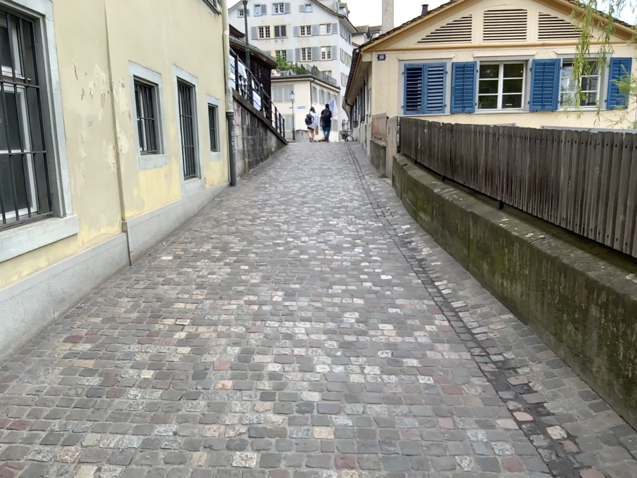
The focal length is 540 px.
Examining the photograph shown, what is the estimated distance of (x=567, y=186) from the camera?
315cm

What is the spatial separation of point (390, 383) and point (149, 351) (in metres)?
1.44

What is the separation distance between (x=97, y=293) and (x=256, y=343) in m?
1.56

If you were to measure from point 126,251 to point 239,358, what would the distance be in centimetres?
221

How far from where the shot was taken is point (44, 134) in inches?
150

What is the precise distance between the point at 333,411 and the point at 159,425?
822 mm

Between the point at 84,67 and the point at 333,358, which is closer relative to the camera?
the point at 333,358

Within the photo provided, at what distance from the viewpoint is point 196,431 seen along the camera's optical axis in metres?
2.43

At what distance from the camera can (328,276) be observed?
467 centimetres

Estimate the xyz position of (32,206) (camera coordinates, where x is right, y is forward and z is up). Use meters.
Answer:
(-1.93, 3.67, 0.22)

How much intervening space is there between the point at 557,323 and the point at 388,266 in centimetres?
203

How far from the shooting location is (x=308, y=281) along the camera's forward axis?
14.9 ft

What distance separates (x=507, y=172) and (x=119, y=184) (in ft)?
11.0

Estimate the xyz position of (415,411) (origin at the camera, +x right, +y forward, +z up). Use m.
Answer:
(0.50, 2.63, -0.84)

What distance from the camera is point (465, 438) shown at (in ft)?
7.94

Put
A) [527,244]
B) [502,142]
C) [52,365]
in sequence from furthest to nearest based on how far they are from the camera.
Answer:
[502,142] > [527,244] > [52,365]

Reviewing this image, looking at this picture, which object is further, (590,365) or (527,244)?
(527,244)

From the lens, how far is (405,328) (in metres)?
3.60

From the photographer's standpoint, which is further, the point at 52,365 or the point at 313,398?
the point at 52,365

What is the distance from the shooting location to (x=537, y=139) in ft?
11.4

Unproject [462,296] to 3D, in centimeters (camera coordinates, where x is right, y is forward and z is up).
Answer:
(116, 416, -44)

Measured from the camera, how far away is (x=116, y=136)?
4930 mm

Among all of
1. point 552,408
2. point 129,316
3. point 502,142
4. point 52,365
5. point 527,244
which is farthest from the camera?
point 502,142
